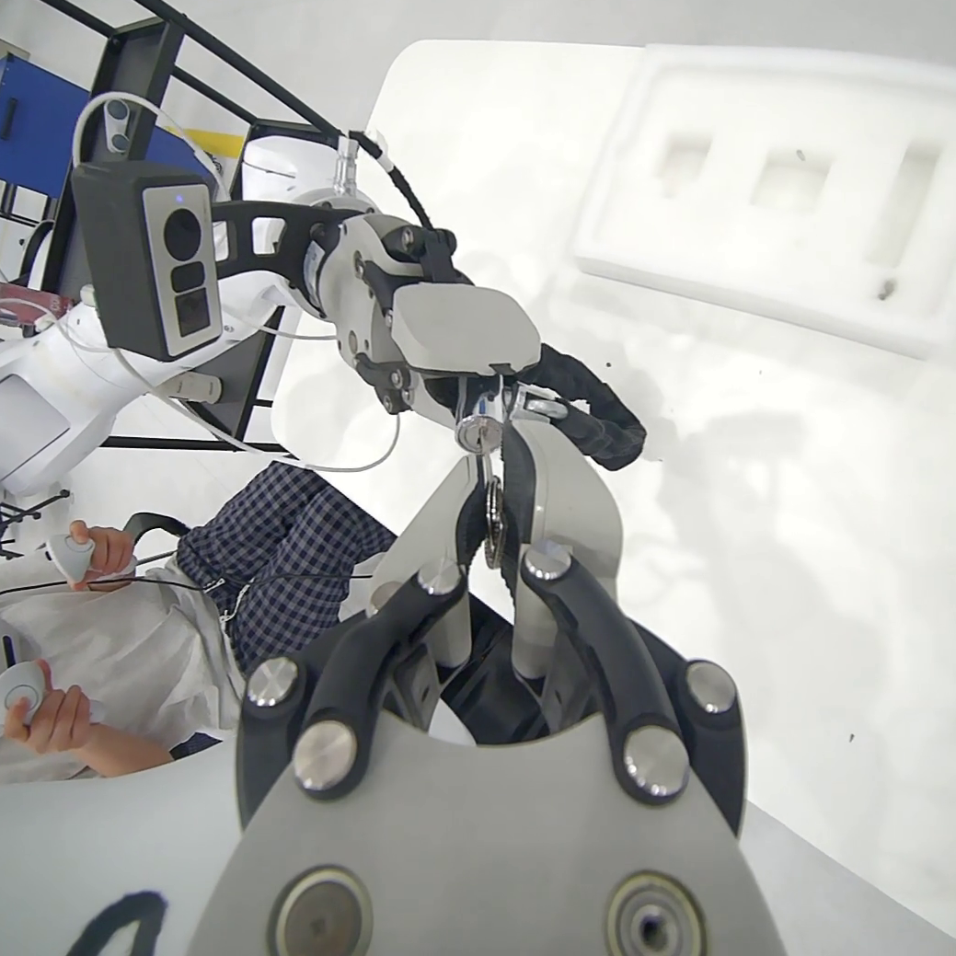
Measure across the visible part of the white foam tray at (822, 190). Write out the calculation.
Physical size ≈ 22.0 cm
Edges: (766, 316), (834, 52)
Apparent size = √((834 - 766)² + (316 - 52)²) = 273 px
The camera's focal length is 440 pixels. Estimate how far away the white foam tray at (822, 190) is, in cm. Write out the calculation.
Distance from the camera = focal length · physical size / apparent size = 440 · 22.0 / 273 = 35.5 cm
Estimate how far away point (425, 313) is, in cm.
16.1
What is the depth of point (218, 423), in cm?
111.3
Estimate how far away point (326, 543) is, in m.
0.73
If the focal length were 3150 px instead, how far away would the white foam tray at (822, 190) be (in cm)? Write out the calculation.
Distance from the camera = focal length · physical size / apparent size = 3150 · 22.0 / 273 = 253.8 cm
